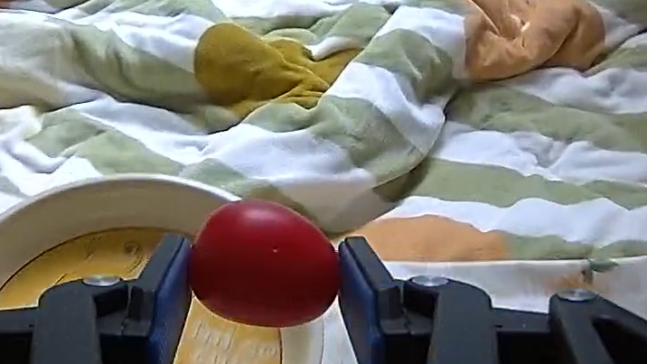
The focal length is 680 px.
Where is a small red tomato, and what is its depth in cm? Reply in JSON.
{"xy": [262, 268], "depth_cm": 13.0}
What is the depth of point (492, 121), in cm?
73.1
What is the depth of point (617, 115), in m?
0.711
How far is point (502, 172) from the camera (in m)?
0.661
